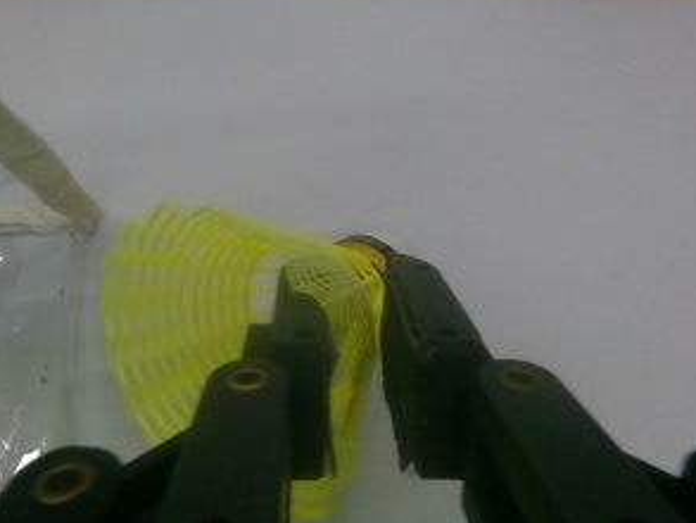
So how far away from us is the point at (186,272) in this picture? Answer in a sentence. It's 147 mm away.
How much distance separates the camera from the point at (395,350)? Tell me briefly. 90 mm.
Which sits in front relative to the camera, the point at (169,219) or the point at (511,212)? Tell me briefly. Looks like the point at (169,219).
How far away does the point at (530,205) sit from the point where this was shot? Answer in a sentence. It's about 187 mm away.
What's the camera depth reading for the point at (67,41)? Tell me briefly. 191 mm.
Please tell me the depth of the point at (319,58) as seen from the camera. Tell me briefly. 208 mm, roughly.
